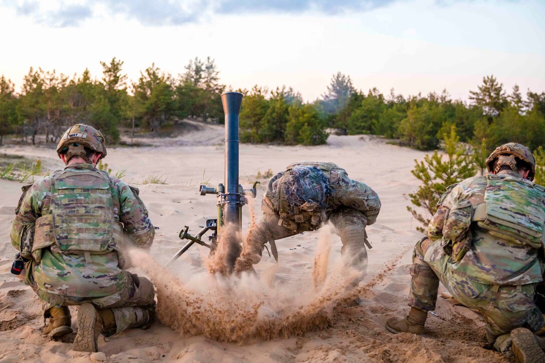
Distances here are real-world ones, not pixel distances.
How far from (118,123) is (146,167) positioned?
8.27m

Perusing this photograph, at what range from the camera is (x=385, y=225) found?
8805 millimetres

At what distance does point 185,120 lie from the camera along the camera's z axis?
25.7 metres

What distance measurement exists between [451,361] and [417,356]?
0.21 m

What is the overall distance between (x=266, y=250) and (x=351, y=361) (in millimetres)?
3475

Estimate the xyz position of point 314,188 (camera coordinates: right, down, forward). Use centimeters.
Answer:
(35, 6, 405)

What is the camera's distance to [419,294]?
3.59m

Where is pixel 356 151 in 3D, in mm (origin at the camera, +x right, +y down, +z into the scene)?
(3136, -1105, 17938)

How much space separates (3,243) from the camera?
5.42m

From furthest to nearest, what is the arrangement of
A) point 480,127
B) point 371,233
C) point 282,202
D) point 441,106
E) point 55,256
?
1. point 441,106
2. point 480,127
3. point 371,233
4. point 282,202
5. point 55,256

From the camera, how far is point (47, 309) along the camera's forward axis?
11.1 ft

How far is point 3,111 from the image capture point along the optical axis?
16938mm

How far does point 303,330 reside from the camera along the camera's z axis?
3637 millimetres

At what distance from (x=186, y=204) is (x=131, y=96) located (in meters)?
16.8

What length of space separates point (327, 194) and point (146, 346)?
1932 mm

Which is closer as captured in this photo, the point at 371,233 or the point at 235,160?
the point at 235,160

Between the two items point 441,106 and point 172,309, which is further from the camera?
point 441,106

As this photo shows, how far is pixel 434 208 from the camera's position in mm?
8117

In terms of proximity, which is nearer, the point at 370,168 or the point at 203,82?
the point at 370,168

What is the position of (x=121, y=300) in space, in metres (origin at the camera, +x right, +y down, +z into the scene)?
(-1.05, 0.83, 3.35)

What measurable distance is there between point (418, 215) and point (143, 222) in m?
6.11

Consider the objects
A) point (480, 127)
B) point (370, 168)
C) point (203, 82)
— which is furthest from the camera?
point (203, 82)

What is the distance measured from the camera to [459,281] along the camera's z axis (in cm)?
319
